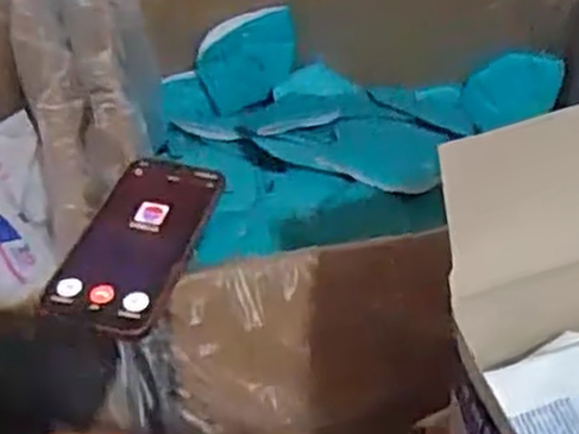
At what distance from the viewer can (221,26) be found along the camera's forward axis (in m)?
0.90

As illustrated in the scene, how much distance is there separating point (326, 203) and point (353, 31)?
289 mm

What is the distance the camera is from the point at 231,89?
3.118 feet

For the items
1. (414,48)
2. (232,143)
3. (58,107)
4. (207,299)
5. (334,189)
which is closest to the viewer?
(207,299)

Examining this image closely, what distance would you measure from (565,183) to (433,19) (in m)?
0.62

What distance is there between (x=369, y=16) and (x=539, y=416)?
0.65 metres

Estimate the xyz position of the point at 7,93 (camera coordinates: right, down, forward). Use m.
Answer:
(-0.290, -0.127, 0.879)

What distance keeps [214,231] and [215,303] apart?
0.466ft

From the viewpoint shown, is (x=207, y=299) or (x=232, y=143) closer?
(x=207, y=299)

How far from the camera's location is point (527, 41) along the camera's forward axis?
1.03m

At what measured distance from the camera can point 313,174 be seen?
795 mm

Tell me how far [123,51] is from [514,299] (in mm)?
554

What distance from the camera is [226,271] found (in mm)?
568

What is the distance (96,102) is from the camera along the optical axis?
27.00 inches

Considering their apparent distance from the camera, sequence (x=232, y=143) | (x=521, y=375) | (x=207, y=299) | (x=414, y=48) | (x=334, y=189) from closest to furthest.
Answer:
(x=521, y=375)
(x=207, y=299)
(x=334, y=189)
(x=232, y=143)
(x=414, y=48)

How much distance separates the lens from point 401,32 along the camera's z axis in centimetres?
97.7

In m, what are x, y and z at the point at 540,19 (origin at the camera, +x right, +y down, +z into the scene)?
(0.302, -0.238, 1.009)

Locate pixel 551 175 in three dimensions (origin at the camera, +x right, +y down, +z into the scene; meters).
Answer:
(0.120, -0.019, 0.386)

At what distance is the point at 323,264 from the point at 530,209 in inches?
8.68

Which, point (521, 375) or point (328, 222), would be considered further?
point (328, 222)

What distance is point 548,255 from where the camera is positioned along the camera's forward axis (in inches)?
14.79

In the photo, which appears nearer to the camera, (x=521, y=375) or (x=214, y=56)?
(x=521, y=375)

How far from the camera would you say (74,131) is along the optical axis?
2.197 ft
